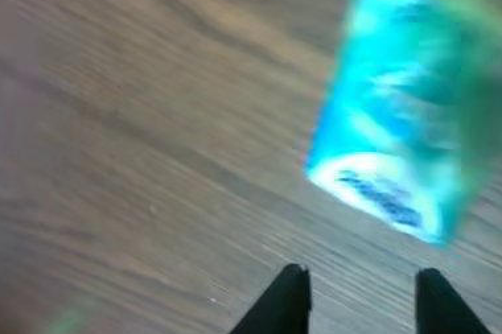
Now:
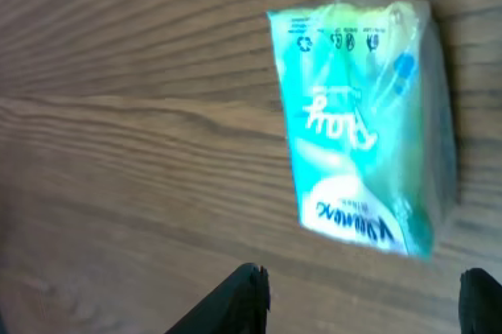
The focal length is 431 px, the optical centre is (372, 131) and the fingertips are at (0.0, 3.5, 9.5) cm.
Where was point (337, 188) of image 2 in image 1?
[377, 165]
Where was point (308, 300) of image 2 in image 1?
[259, 224]
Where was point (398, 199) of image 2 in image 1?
[447, 199]
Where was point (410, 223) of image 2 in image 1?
[446, 221]
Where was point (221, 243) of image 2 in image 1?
[167, 144]
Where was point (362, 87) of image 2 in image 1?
[461, 87]
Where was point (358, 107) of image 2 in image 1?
[445, 103]
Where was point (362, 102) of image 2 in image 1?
[454, 103]
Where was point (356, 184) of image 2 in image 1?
[404, 170]
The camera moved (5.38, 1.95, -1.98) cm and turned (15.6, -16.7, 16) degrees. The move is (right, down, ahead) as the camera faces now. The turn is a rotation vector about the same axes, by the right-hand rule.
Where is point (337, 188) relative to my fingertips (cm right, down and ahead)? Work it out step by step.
Same point in image 1: (377, 165)
Lens distortion: small
Corrected for the turn = (377, 165) rotated by (-15.6, 16.7, -16) degrees = (539, 271)
Shift in x = 539 - 337 = 202 px
Pixels from centre = 539 - 372 = 167 px
Depth = (focal length * move right - pixels from centre * move ahead) / shift = (431 * 5.38 - 167 * (-1.98)) / 202 = (2318.78 - (-330.66)) / 202 = 2649.44 / 202 = 13.1 cm
Right of the camera = (x - centre x) * depth / focal length = (337 - 372) * 13.1 / 431 = -1.1 cm
Down from the camera = (y - centre y) * depth / focal length = (188 - 131) * 13.1 / 431 = 1.7 cm
Offset = (right, down, depth) - fingertips = (-1.1, 1.7, 13.1) - (0.0, 3.5, 9.5) = (-1.1, -1.8, 3.6) cm
Between the fingers? no
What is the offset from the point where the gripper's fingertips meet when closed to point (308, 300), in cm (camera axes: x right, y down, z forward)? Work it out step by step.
Same point in image 1: (259, 224)
Lens distortion: small
Corrected for the turn = (259, 224) rotated by (-15.6, 16.7, -16) degrees = (431, 366)
Shift in x = 431 - 308 = 123 px
Pixels from centre = 431 - 372 = 59 px
Depth = (focal length * move right - pixels from centre * move ahead) / shift = (431 * 5.38 - 59 * (-1.98)) / 123 = (2318.78 - (-116.82)) / 123 = 2435.6 / 123 = 19.8 cm
Right of the camera = (x - centre x) * depth / focal length = (308 - 372) * 19.8 / 431 = -2.9 cm
Down from the camera = (y - centre y) * depth / focal length = (300 - 131) * 19.8 / 431 = 7.8 cm
Offset = (right, down, depth) - fingertips = (-2.9, 7.8, 19.8) - (0.0, 3.5, 9.5) = (-2.9, 4.3, 10.3) cm
Between the fingers? no
